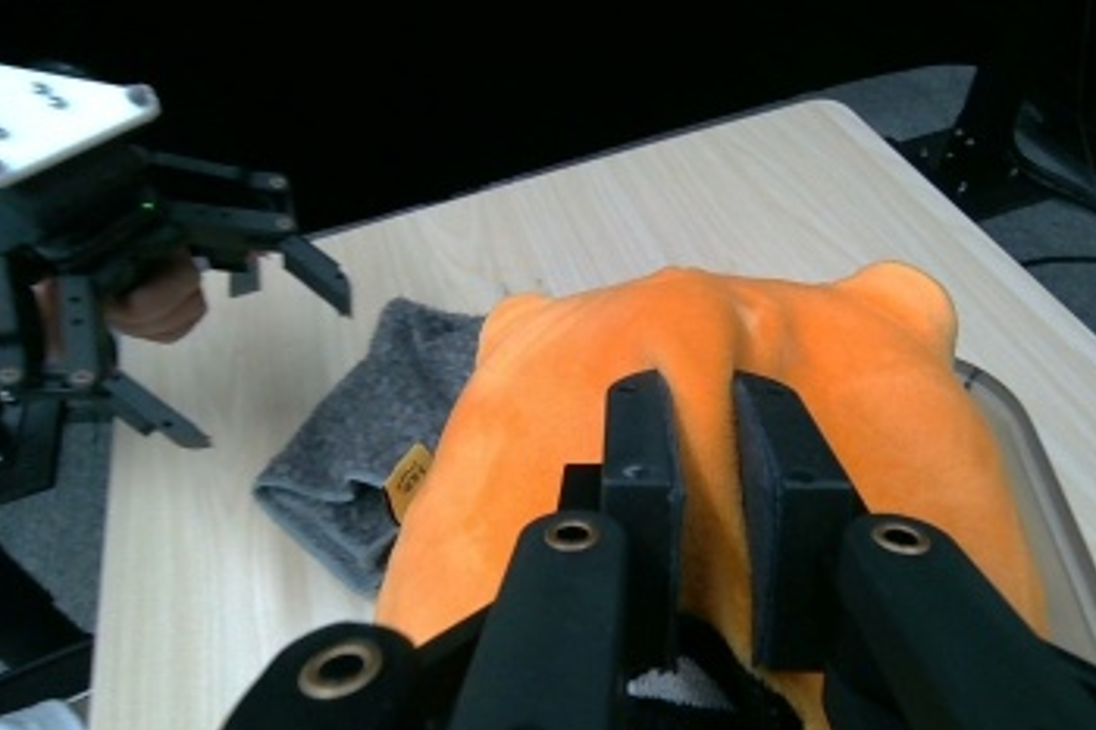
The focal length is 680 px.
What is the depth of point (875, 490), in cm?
8.9
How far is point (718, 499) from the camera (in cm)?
8.4
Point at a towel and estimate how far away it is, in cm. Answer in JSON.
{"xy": [364, 449], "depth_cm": 34.1}
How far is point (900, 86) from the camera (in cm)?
175.6
